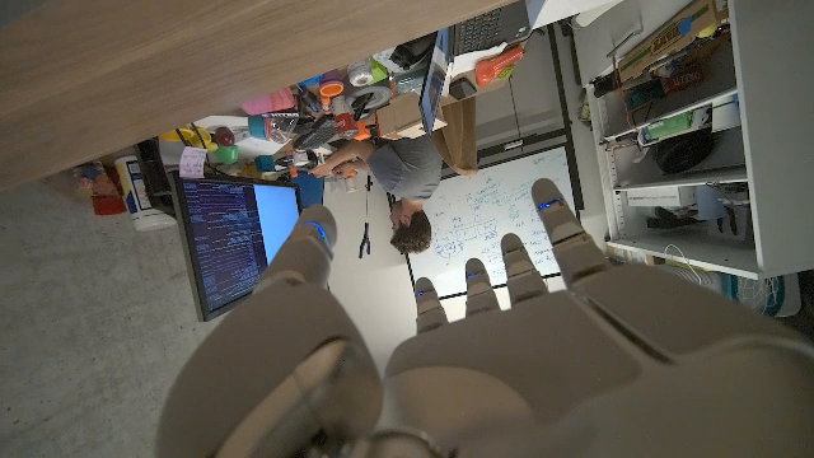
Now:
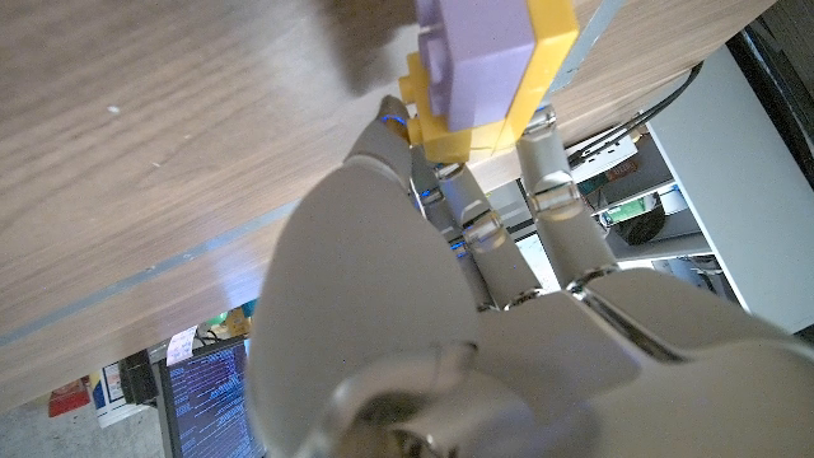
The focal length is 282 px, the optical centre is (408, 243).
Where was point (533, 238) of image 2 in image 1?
[561, 151]
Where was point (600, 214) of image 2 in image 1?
[640, 131]
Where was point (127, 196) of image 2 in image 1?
out of view
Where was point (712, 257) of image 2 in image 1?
[745, 186]
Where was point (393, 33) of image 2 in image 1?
out of view
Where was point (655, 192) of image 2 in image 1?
[709, 104]
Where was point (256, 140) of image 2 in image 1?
out of view
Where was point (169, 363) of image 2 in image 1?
[182, 175]
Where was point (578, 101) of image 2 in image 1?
out of view
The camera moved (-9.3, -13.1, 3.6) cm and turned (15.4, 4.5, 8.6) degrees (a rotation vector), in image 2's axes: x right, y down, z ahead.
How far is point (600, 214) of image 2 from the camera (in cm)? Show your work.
Same point in image 1: (640, 131)
Lens distortion: small, but non-square pixels can throw off triangulation
Depth by eye ~ 166.3 cm
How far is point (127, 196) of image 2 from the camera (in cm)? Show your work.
Same point in image 1: out of view, so can't triangulate
Depth by eye ~ 13.4 cm
